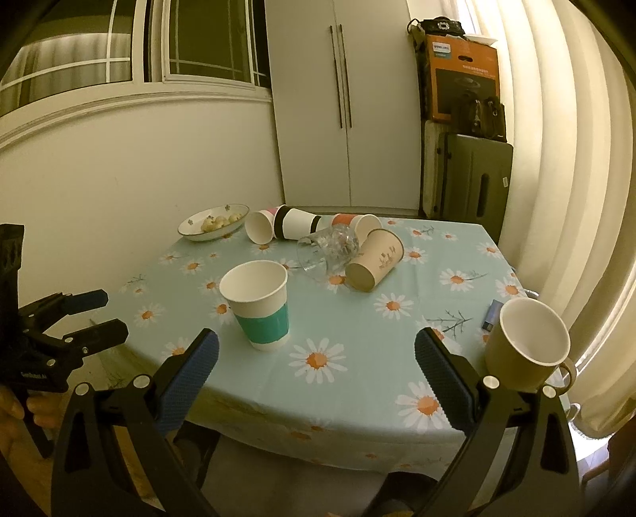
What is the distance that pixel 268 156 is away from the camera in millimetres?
1593

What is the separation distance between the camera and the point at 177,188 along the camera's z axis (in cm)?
85.8

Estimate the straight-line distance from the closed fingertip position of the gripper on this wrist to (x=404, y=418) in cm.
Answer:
15.0

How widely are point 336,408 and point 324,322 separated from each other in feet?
0.406

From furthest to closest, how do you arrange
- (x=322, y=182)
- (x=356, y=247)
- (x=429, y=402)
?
(x=322, y=182) > (x=356, y=247) > (x=429, y=402)

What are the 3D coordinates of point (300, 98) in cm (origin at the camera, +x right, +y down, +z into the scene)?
(-9.8, -113.4, 139.1)

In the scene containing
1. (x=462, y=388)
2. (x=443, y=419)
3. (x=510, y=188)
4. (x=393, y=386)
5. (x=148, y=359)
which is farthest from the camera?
(x=510, y=188)

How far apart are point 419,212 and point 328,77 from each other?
1139 mm

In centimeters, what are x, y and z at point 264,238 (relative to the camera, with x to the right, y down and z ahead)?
(-10.7, -5.3, 51.2)

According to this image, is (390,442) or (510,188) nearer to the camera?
(390,442)

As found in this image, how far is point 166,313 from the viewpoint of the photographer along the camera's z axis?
346 millimetres

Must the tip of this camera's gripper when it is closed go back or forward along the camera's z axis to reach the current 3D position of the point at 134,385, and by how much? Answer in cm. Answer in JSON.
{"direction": "back", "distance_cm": 7.1}

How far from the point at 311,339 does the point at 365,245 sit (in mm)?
164

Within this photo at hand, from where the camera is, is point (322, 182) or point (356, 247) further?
point (322, 182)

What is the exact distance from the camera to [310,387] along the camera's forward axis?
0.232 metres

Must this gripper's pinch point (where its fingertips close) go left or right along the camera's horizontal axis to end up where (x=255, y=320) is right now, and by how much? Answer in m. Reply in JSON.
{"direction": "left", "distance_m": 0.062}

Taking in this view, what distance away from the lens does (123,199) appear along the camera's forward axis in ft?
2.007

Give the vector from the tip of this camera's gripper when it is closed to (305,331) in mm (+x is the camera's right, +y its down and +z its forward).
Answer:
(-14, 49, 173)

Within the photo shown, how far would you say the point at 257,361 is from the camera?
26.5cm

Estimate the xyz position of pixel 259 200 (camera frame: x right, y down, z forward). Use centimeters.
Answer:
(-37.1, -42.0, 156.2)

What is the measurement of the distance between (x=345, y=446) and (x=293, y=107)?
178.5cm

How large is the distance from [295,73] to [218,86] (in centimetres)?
66.4

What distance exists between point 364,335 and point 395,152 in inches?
59.23

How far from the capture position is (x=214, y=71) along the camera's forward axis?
927mm

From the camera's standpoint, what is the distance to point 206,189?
104.6 cm

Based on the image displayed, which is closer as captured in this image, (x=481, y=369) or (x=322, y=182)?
(x=481, y=369)

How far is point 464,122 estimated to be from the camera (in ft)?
2.802
